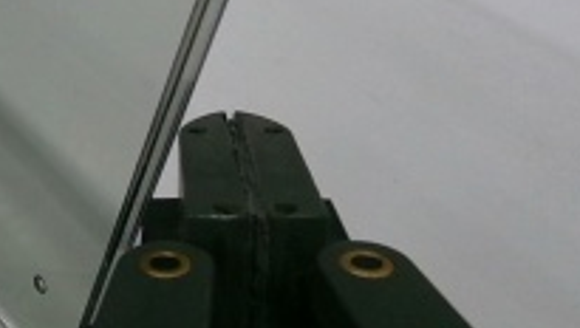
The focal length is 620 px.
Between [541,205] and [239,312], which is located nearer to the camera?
[239,312]

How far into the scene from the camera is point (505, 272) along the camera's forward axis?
170 millimetres

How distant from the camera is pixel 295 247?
0.249 feet

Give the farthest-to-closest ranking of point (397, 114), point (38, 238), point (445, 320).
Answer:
point (397, 114) > point (38, 238) > point (445, 320)

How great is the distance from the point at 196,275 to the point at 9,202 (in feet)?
0.402

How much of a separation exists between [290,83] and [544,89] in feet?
0.251

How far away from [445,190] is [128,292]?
13.1 cm

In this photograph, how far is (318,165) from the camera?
0.599ft

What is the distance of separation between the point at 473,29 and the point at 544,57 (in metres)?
0.023

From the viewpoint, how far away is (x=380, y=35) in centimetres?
21.1

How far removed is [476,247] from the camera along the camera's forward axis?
17.3cm

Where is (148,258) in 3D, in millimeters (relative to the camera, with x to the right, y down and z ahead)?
(-16, 11, 70)

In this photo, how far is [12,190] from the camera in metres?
0.169

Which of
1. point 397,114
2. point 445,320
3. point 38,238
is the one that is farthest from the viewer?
point 397,114

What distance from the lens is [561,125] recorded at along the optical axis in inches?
7.69

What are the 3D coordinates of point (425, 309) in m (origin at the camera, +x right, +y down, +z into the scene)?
(0.013, 0.014, 0.065)

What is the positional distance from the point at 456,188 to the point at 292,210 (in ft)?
0.373

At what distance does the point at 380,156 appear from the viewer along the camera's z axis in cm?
18.5

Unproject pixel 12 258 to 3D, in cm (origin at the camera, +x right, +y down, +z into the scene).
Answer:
(-7.6, 2.6, 16.0)

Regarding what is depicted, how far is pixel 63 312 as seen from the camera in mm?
153

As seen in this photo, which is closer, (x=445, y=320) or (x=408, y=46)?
(x=445, y=320)
